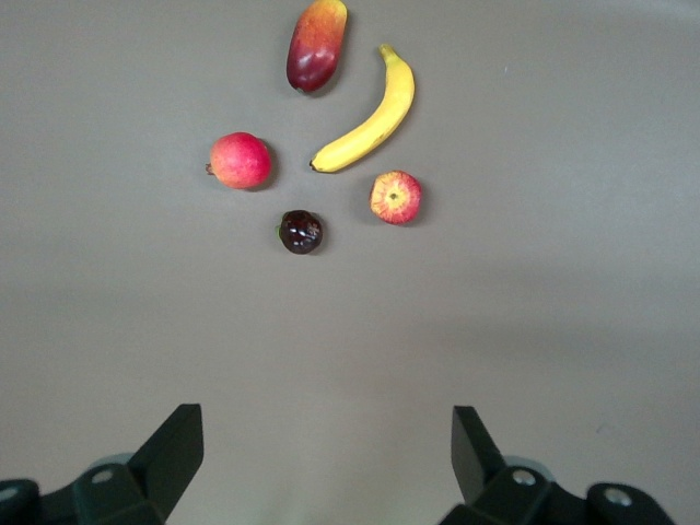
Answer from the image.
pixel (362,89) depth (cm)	58.7
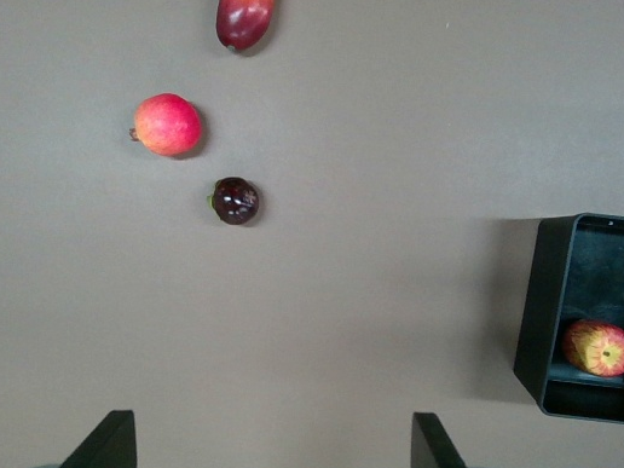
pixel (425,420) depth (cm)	14.0
